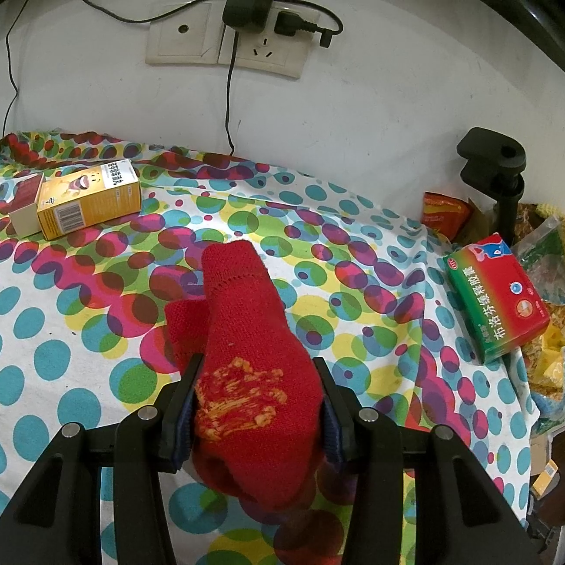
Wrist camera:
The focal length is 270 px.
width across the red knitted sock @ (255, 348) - 4.2 centimeters
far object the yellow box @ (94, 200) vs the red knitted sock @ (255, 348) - The yellow box
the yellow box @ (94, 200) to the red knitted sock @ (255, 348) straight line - 17.0 centimeters
